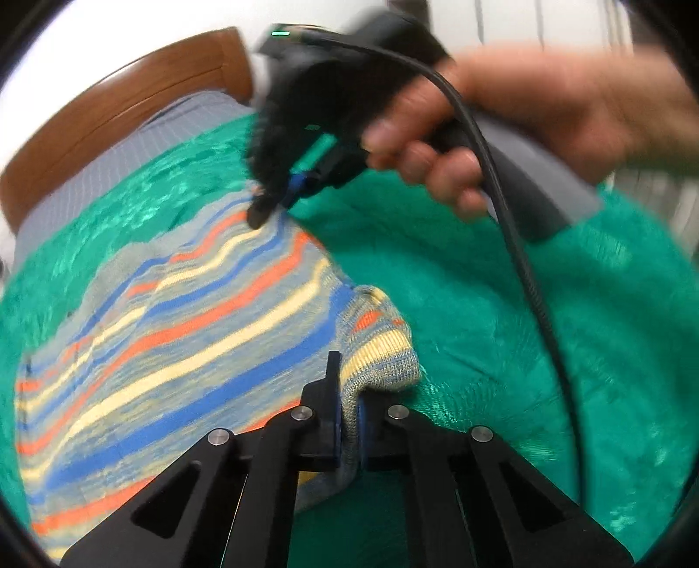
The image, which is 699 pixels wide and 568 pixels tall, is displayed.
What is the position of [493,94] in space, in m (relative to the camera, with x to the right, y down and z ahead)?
(0.067, -0.087, 0.084)

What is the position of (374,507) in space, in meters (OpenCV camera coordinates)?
(0.011, 0.083, 0.077)

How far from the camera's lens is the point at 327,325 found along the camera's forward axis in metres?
0.134

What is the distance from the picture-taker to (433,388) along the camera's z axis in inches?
4.24

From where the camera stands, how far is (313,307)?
0.142 metres

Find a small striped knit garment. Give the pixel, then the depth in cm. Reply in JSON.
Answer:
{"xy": [175, 313], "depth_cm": 15.3}

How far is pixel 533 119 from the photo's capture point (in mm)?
81

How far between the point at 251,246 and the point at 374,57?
0.146 metres

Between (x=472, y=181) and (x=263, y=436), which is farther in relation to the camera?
(x=472, y=181)

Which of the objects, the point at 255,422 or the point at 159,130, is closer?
the point at 255,422

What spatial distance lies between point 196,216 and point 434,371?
0.256 meters

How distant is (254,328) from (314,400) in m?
0.066

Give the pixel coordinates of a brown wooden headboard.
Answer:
[109, 118]

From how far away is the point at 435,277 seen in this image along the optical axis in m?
0.154

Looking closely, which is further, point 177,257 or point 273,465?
point 177,257

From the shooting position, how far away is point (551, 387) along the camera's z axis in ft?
0.309

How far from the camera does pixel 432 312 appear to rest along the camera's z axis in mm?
137

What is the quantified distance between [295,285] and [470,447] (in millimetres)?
123

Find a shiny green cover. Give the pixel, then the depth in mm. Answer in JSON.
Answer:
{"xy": [479, 306], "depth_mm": 135}

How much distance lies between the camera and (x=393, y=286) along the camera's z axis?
0.153 meters

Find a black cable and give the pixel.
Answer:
[525, 262]
